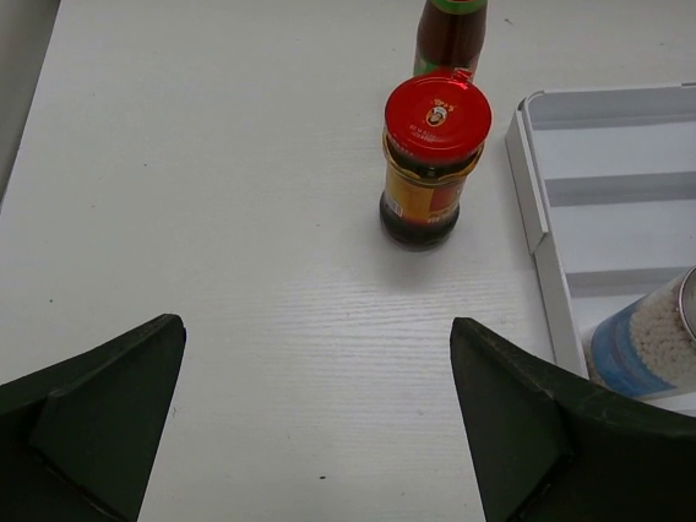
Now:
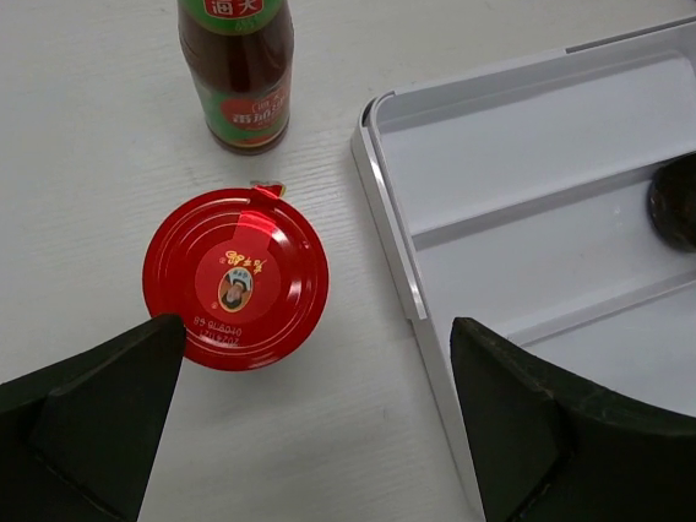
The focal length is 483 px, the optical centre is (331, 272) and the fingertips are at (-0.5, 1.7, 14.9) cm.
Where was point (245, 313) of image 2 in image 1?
[440, 128]
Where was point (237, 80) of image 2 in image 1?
[447, 49]
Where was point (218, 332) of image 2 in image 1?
[422, 134]
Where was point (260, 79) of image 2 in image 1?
[456, 59]
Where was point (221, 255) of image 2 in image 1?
[430, 99]
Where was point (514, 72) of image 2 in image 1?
[638, 94]
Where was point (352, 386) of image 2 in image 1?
[480, 292]
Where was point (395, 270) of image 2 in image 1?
[526, 213]
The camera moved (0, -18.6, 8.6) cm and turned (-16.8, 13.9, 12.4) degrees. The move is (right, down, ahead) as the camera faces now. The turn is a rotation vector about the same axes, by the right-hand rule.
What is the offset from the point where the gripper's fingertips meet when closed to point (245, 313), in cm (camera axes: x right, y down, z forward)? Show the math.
In image 1: (440, 128)
Lens distortion: small
With the camera's turn undone = (440, 128) rotated by (16.8, -13.9, -12.4) degrees = (274, -52)
Disparity in y = -52 - 313 = -365 px
Pixels from centre = -52 - 272 = -324 px
Depth = (focal length * move down - pixels from centre * move ahead) / disparity = (483 * (-18.6) - (-324) * 8.6) / (-365) = (-8983.8 - (-2786.4)) / (-365) = -6197.4 / (-365) = 17.0 cm
Right of the camera = (x - centre x) * depth / focal length = (245 - 331) * 17.0 / 483 = -3.0 cm
Down from the camera = (y - centre y) * depth / focal length = (313 - 272) * 17.0 / 483 = 1.4 cm
From the fingertips = (right, down, depth) - fingertips = (-3.0, 1.4, 17.0) - (-0.5, 1.7, 14.9) = (-2.5, -0.3, 2.1) cm
Between the fingers? maybe
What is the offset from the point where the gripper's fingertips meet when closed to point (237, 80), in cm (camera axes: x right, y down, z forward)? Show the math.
In image 1: (447, 49)
Lens distortion: small
With the camera's turn undone = (447, 49) rotated by (16.8, -13.9, -12.4) degrees = (262, -161)
Disparity in y = -161 - 80 = -241 px
Pixels from centre = -161 - 272 = -433 px
Depth = (focal length * move down - pixels from centre * move ahead) / disparity = (483 * (-18.6) - (-433) * 8.6) / (-241) = (-8983.8 - (-3723.8)) / (-241) = -5260 / (-241) = 21.8 cm
Right of the camera = (x - centre x) * depth / focal length = (237 - 331) * 21.8 / 483 = -4.2 cm
Down from the camera = (y - centre y) * depth / focal length = (80 - 272) * 21.8 / 483 = -8.7 cm
From the fingertips = (right, down, depth) - fingertips = (-4.2, -8.7, 21.8) - (-0.5, 1.7, 14.9) = (-3.7, -10.4, 6.9) cm
Between the fingers? no
